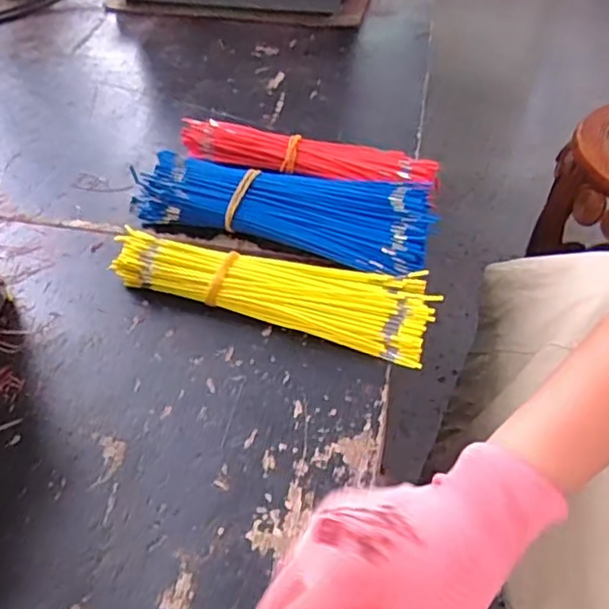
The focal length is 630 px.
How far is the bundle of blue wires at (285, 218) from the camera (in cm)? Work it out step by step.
Edges: (131, 196), (427, 235)
Real span ~ 25.2 cm
Apparent span = sqrt((427 - 131)**2 + (235 - 196)**2) = 299 px
Depth = focal length * real span / apparent span = 630 * 25.2 / 299 = 53.1 cm
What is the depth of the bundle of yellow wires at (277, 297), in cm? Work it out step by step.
Edges: (122, 234), (432, 322)
Real span ~ 24.5 cm
Apparent span = sqrt((432 - 122)**2 + (322 - 234)**2) = 322 px
Depth = focal length * real span / apparent span = 630 * 24.5 / 322 = 47.9 cm
